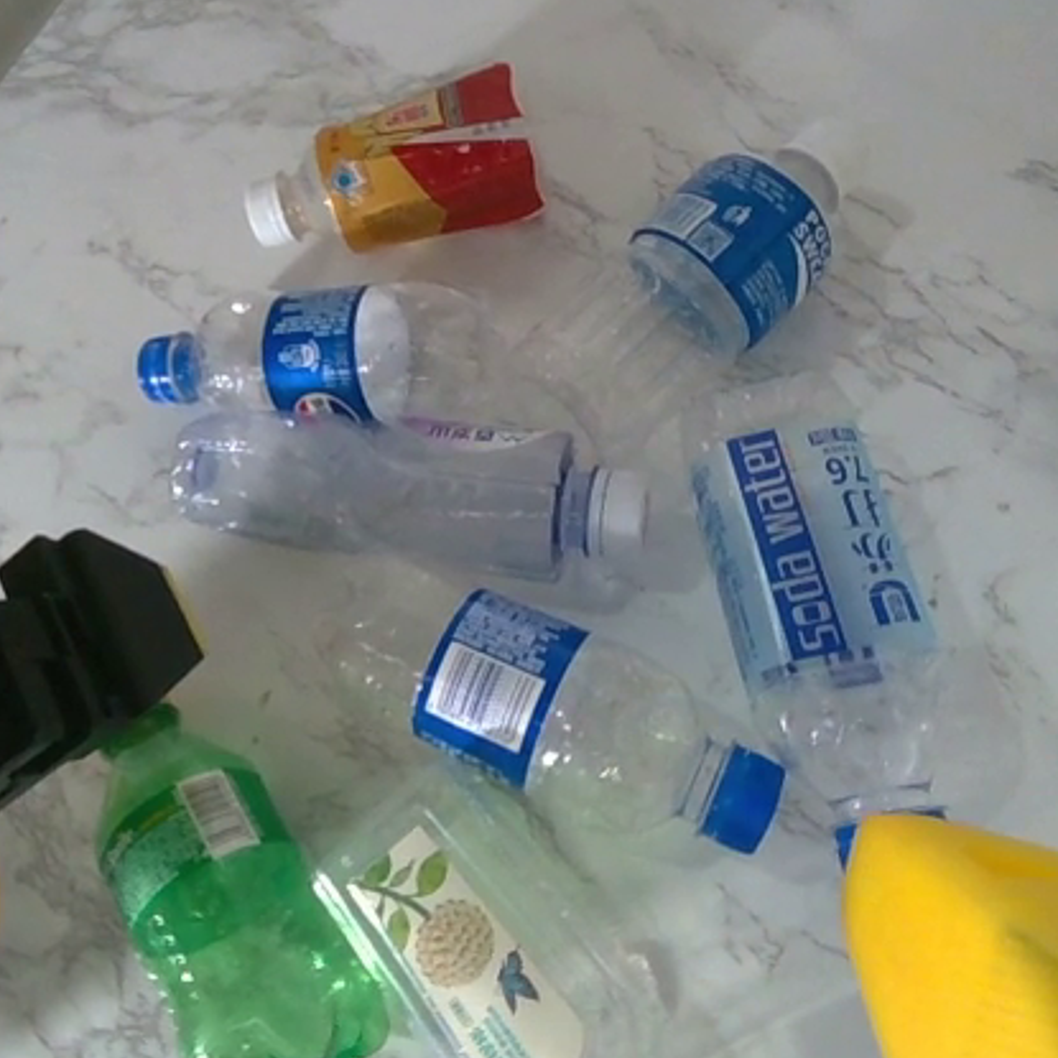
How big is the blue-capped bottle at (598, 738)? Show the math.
True size ~ 14.2 cm
Endpoints: (368, 610), (767, 832)
Size in pixels = sqrt((767 - 368)**2 + (832 - 610)**2) = 457 px
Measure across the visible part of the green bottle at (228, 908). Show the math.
True size ~ 5.6 cm
Endpoints: (144, 957), (305, 865)
Size in pixels = sqrt((305 - 144)**2 + (957 - 865)**2) = 185 px
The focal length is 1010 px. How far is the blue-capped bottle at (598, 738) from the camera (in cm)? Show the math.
Depth = focal length * true size / size in pixels = 1010 * 14.2 / 457 = 31.4 cm
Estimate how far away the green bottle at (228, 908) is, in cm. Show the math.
Depth = focal length * true size / size in pixels = 1010 * 5.6 / 185 = 30.6 cm
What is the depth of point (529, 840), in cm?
32.0
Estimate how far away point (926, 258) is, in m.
0.40
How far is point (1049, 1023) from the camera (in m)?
0.07
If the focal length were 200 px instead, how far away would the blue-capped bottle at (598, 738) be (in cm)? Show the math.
Depth = focal length * true size / size in pixels = 200 * 14.2 / 457 = 6.2 cm
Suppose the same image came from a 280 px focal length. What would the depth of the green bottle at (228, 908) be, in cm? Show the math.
Depth = focal length * true size / size in pixels = 280 * 5.6 / 185 = 8.5 cm
